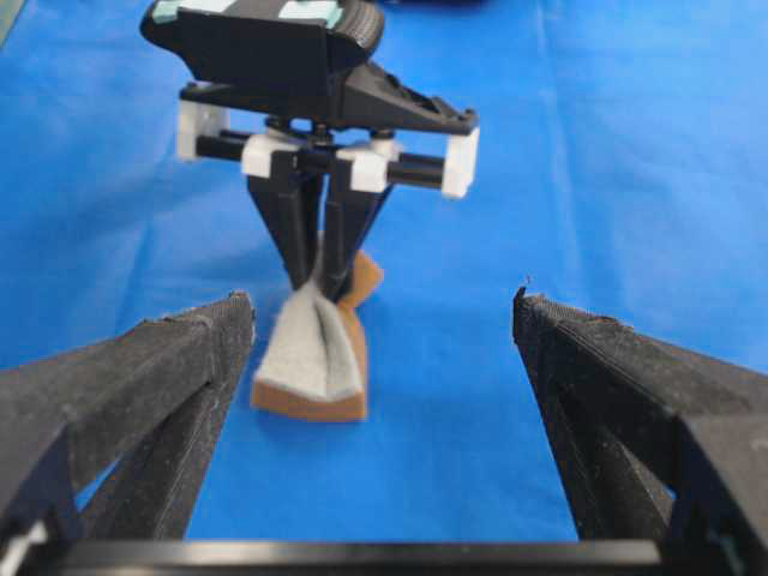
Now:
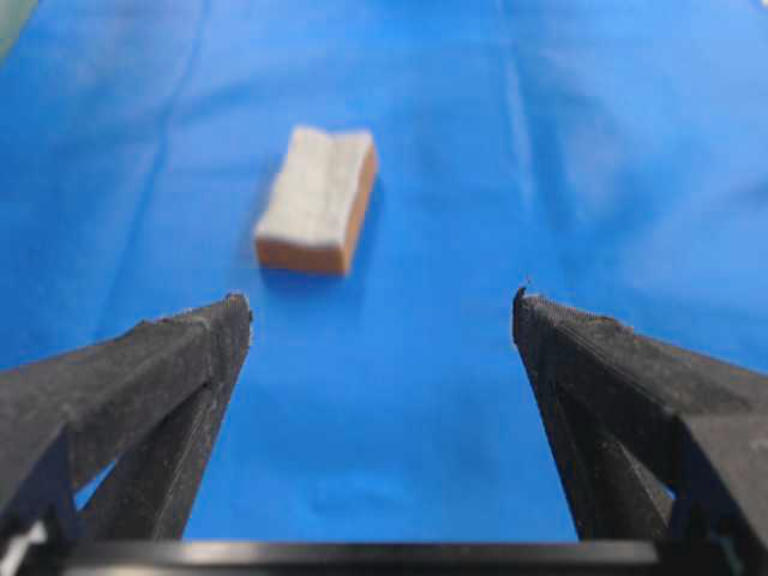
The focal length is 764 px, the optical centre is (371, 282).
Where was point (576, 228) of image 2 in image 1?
hidden
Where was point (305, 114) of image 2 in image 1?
hidden
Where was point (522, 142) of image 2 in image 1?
[572, 242]
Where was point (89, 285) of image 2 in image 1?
hidden
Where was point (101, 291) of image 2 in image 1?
hidden
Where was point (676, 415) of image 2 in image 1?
on the gripper
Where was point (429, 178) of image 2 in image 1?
[460, 290]
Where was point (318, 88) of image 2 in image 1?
hidden
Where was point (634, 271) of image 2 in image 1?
hidden
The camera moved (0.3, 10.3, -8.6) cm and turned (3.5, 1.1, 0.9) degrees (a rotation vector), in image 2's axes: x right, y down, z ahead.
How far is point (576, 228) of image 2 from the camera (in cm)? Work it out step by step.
Same point in image 1: hidden, so can't triangulate
Depth ≈ 48.5 cm
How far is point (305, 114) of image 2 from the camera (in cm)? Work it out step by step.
Same point in image 1: hidden, so can't triangulate
Depth ≈ 58.1 cm
